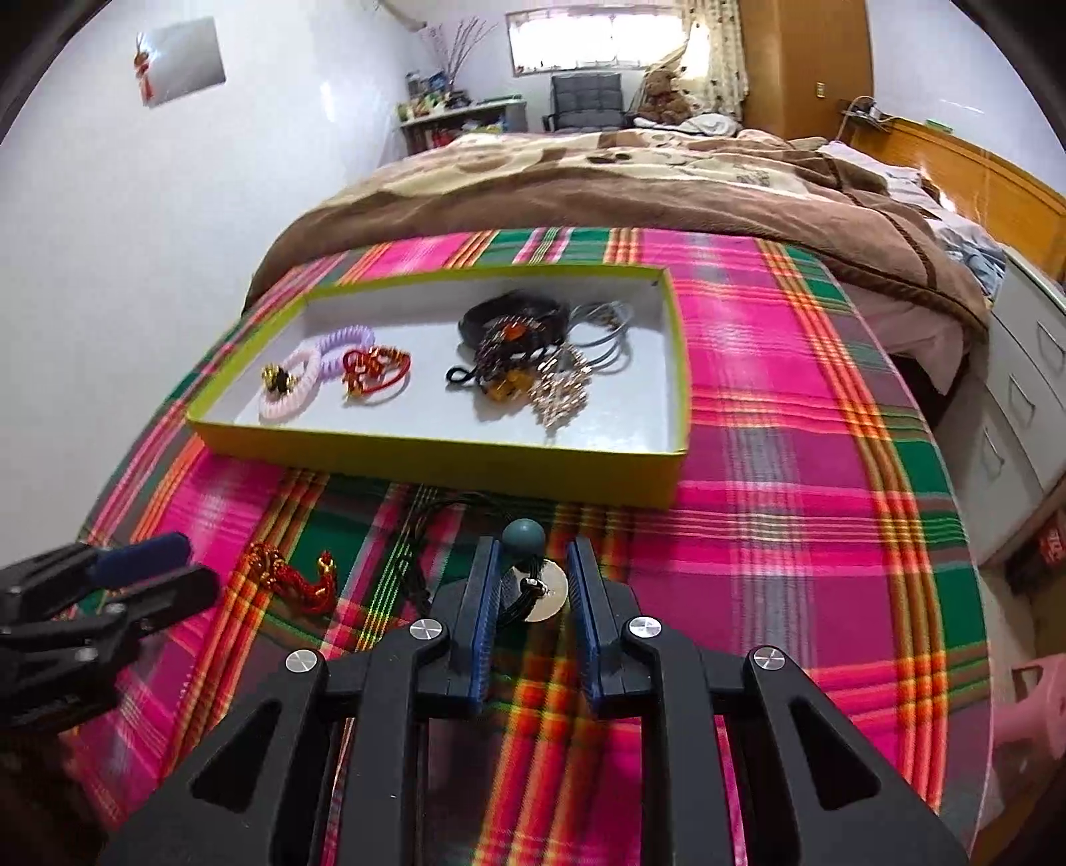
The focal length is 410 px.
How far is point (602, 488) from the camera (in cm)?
14.9
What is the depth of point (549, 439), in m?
0.184
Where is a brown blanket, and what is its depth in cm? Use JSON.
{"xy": [749, 184], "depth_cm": 72.1}
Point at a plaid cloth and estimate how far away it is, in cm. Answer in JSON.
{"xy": [812, 533], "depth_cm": 13.5}
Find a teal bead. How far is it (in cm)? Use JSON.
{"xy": [524, 539], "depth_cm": 12.3}
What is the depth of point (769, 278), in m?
0.270
